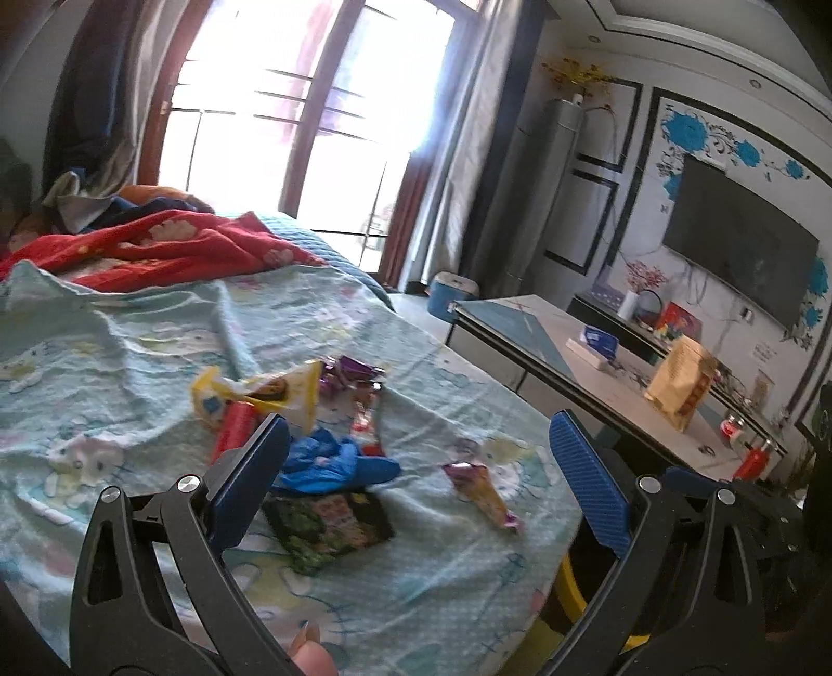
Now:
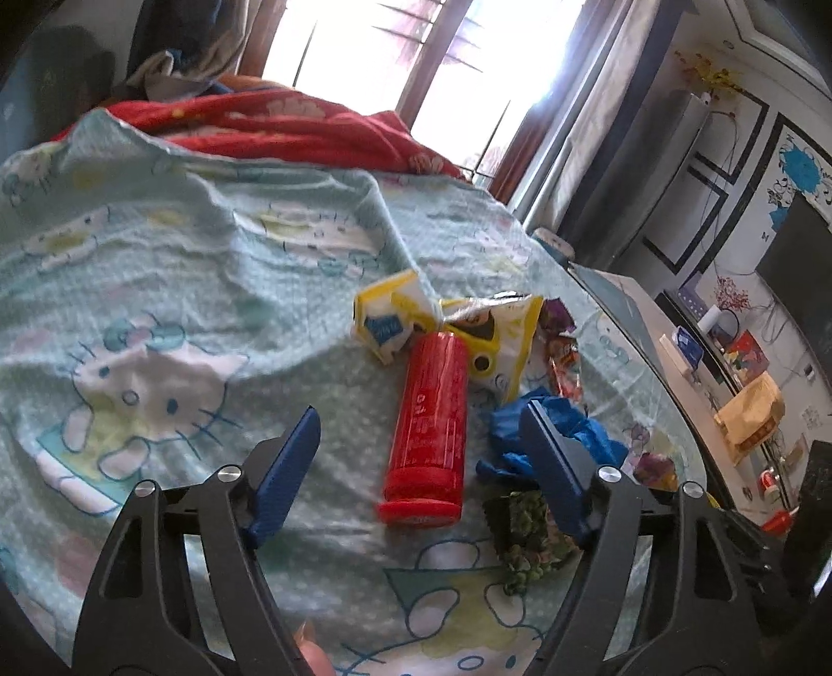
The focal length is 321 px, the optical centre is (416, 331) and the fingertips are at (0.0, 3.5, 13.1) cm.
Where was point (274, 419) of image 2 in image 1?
[151, 467]
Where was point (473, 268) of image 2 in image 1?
[302, 344]
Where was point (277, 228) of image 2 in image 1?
[155, 345]
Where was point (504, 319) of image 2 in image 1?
[292, 383]
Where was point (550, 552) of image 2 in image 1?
[327, 544]
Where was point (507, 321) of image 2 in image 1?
[293, 385]
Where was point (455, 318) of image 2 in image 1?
[253, 391]
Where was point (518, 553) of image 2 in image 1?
[299, 543]
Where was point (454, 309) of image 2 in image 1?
[254, 385]
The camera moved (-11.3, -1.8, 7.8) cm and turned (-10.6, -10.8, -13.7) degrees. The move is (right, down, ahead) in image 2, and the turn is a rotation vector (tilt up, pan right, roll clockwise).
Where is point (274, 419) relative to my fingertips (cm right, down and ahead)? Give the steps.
Same point in image 1: (151, 467)
Lens distortion: too large to triangulate
Depth ≈ 12.7 cm
Right of the camera ≈ -6.2 cm
Down from the camera ≈ 3.9 cm
Offset = (right, down, depth) - fingertips = (-6.2, 3.9, 12.7) - (0.0, 3.5, 13.1) = (-6.2, 0.4, -0.4) cm
If I closed now, would that point be between the fingertips? no
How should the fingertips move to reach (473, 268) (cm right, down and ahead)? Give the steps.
Same point in image 1: (302, 344)
Lens distortion: too large to triangulate
Depth ≈ 30.2 cm
Right of the camera ≈ 5.6 cm
Down from the camera ≈ -6.1 cm
Offset = (right, down, depth) - fingertips = (5.6, -6.1, 30.2) - (0.0, 3.5, 13.1) = (5.6, -9.6, 17.1) cm
If I closed now, would that point be between the fingertips? no
